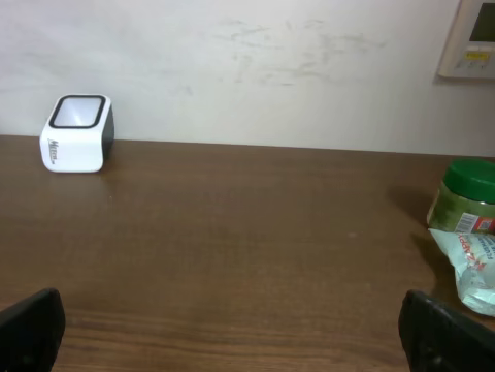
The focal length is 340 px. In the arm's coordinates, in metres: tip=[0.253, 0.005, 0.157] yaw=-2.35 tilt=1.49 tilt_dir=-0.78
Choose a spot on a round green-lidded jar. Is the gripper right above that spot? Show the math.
Round green-lidded jar: pixel (480, 184)
Going straight down, the gripper lands: below the picture
Error right in the picture ≈ 0.265 m
Error up in the picture ≈ 0.242 m
Picture right, in the arm's axes = (cos(yaw), sin(yaw)) = (cos(-2.35), sin(-2.35)) = (-0.703, -0.711)
Picture up, in the arm's axes = (-sin(yaw), cos(yaw)) = (0.711, -0.703)
Move = error right * picture right + error up * picture up = 0.265 * (-0.703, -0.711) + 0.242 * (0.711, -0.703) = (-0.014, -0.359) m
New position = tip + move = (0.253, 0.005) + (-0.014, -0.359) = (0.239, -0.354) m
Length of the move = sqrt((-0.014)^2 + (-0.359)^2) = 0.359 m
Lined up (within 0.02 m)? 0.359 >= 0.02, so no
